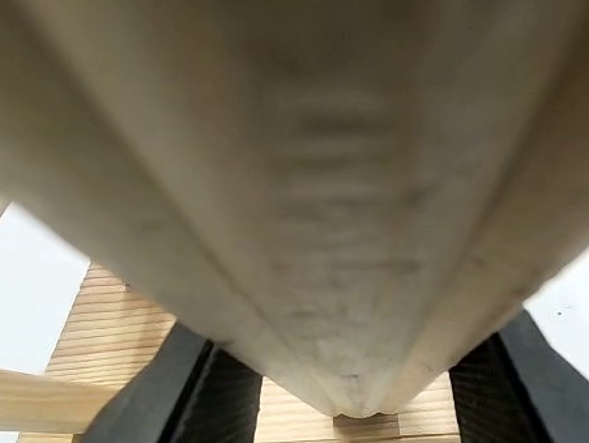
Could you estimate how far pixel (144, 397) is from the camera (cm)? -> It's roughly 6.0 centimetres from the lens.
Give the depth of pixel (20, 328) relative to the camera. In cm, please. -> Depth: 28.6 centimetres.
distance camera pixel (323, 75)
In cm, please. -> Roughly 3.5 centimetres.
